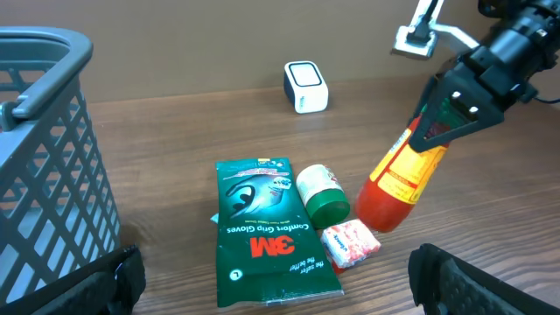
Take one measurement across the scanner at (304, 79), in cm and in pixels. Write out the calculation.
Physical size ≈ 13.6 cm
Endpoints: (303, 61), (308, 112)
Apparent size = √((308 - 303)² + (112 - 61)²) = 51 px
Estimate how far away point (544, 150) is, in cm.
64.8
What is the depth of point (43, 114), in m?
0.19
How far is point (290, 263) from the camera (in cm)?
34.6
